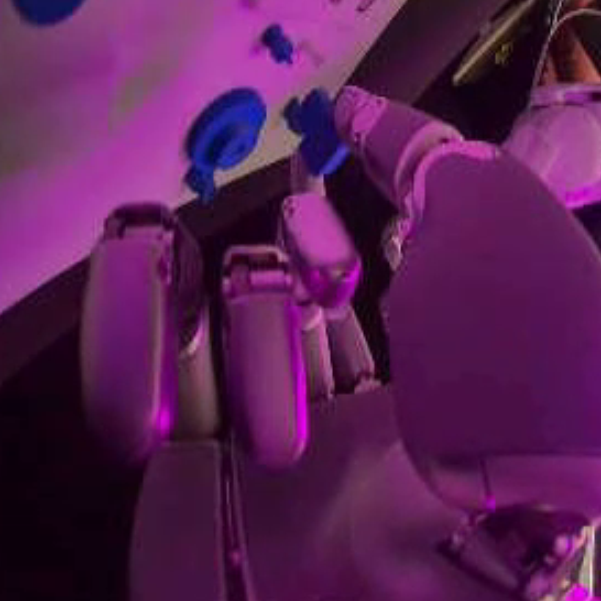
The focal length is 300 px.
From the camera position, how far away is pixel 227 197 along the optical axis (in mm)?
339

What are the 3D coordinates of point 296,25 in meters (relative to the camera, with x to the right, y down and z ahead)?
(-0.010, -0.135, 0.153)

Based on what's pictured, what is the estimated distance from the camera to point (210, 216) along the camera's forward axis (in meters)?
0.35

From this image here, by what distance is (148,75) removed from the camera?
11.8 cm

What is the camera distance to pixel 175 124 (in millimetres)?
163

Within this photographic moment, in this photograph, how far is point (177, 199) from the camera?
0.785 ft

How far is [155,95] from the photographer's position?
0.436ft

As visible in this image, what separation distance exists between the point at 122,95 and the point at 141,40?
0.088 ft

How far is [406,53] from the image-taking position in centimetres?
30.6

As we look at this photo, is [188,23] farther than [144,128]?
No

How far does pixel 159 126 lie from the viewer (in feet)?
0.51

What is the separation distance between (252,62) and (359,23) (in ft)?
0.29

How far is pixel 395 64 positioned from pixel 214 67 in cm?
27.8

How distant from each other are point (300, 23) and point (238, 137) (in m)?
0.07

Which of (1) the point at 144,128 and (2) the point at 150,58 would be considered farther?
(1) the point at 144,128

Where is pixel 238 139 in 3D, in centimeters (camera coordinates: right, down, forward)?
(-4.5, -8.4, 19.0)

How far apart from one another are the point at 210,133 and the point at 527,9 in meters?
1.59

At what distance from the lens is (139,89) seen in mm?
121

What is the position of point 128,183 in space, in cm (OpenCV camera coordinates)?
(-11.4, -5.3, 17.5)

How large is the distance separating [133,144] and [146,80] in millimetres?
39
